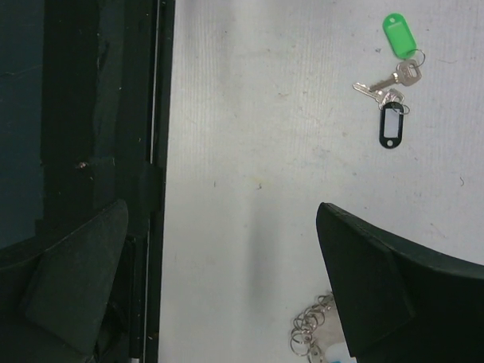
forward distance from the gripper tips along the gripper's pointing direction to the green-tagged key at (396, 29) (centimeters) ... 23.7
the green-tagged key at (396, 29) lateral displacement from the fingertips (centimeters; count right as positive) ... +17.8
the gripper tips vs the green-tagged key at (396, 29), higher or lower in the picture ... lower
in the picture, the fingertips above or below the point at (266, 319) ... above
